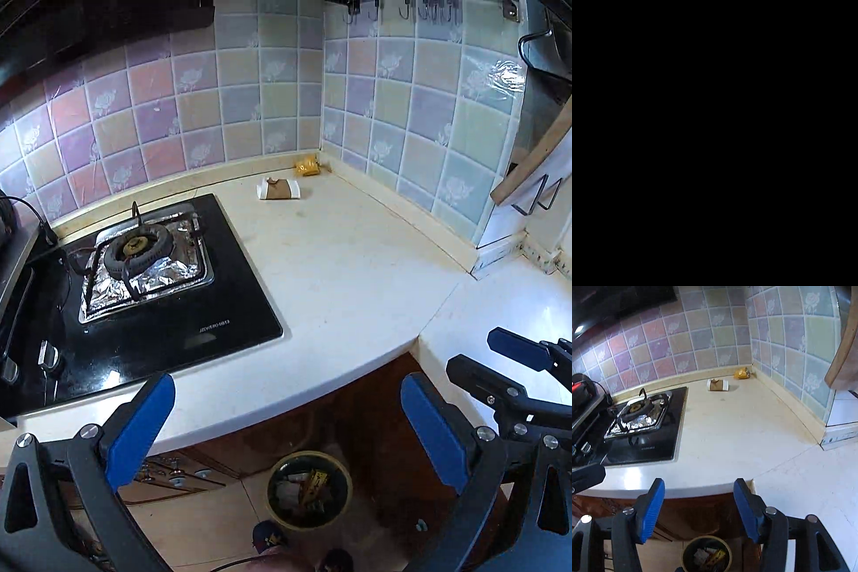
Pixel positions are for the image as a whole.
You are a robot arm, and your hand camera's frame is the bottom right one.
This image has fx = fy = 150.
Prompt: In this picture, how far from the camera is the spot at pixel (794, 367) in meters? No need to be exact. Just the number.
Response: 0.34

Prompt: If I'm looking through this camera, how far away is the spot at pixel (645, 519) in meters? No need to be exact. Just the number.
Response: 0.06

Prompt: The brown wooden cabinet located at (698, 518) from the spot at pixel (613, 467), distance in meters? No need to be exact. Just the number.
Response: 0.30

